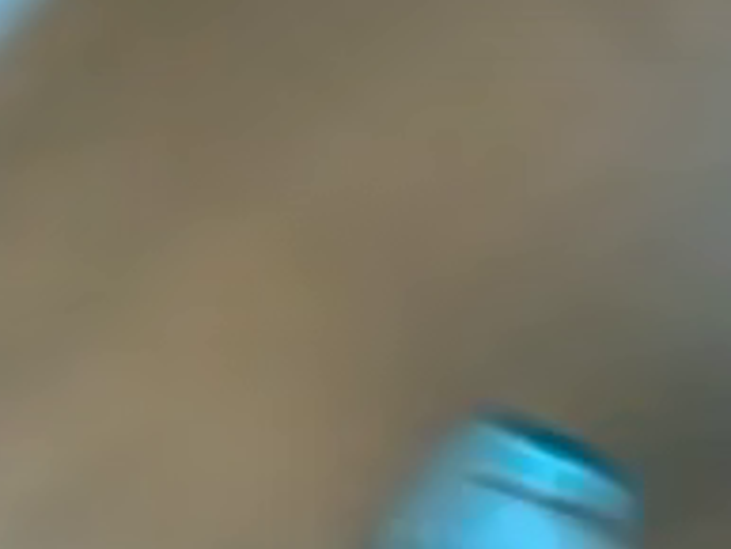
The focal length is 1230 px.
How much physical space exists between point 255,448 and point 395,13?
0.554ft

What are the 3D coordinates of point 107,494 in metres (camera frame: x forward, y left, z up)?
(0.409, 0.089, -0.075)

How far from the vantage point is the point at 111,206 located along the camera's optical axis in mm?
440

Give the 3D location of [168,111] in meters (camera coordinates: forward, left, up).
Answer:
(0.451, 0.074, 0.060)

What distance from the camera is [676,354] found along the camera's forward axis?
42.5cm

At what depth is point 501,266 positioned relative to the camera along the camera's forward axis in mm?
434

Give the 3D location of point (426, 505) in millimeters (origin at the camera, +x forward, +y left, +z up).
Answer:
(410, -19, -77)

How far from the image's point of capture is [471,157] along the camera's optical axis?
0.45m

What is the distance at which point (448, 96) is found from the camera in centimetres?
45.3

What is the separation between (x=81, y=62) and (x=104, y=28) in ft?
0.05

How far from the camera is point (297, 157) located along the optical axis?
1.462 ft

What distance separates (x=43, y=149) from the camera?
0.45 metres

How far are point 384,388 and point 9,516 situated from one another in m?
0.14

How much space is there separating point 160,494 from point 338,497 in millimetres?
60

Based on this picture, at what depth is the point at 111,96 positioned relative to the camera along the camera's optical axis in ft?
1.49

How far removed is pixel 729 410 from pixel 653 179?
0.275 ft

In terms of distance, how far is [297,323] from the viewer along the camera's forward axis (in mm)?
428
